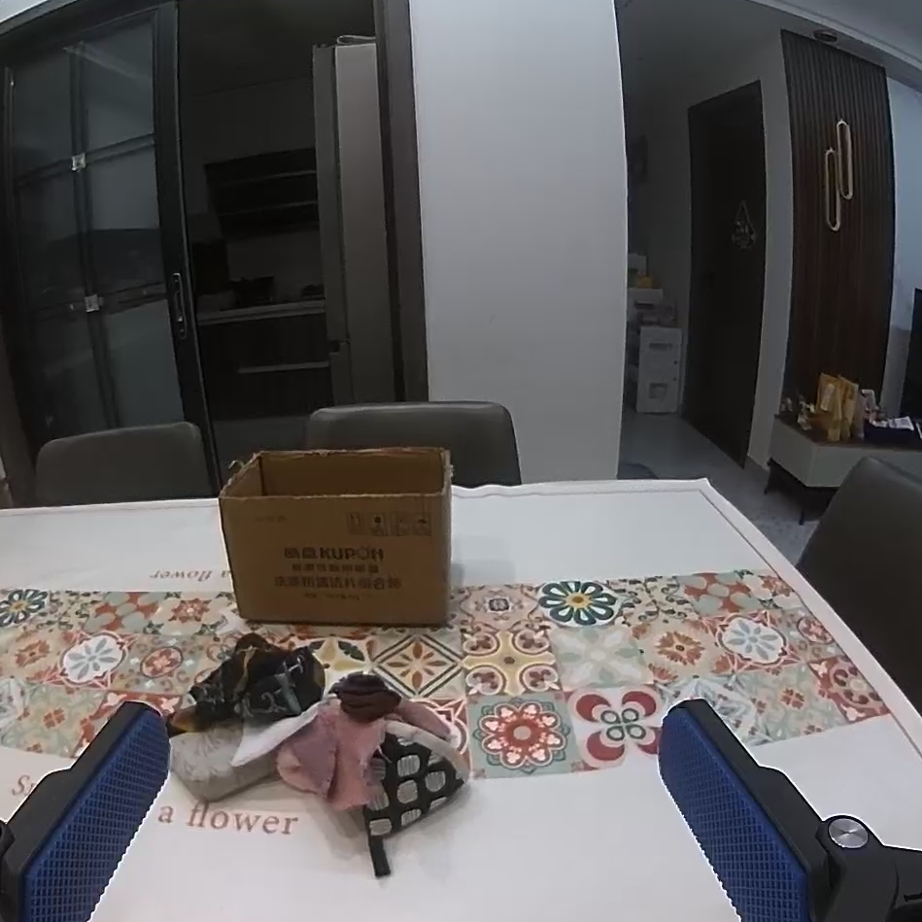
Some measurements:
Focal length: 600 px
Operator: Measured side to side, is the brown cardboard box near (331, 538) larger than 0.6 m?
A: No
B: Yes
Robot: A
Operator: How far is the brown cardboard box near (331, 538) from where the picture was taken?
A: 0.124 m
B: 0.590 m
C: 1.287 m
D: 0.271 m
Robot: B
